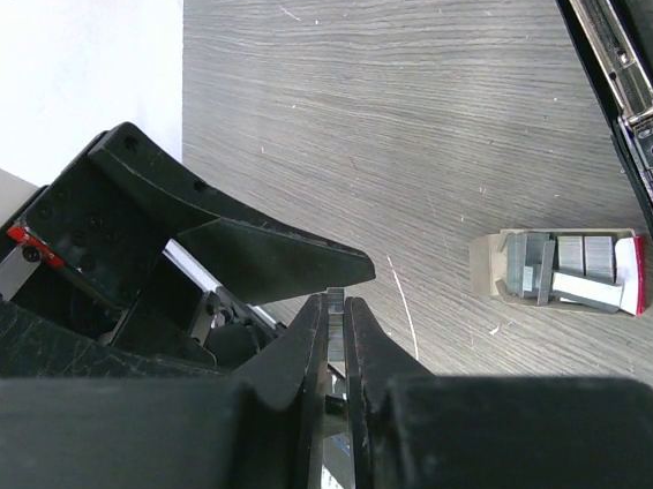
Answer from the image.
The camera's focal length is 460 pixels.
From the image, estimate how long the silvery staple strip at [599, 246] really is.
2.1 centimetres.
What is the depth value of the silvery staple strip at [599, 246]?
21.6 centimetres.
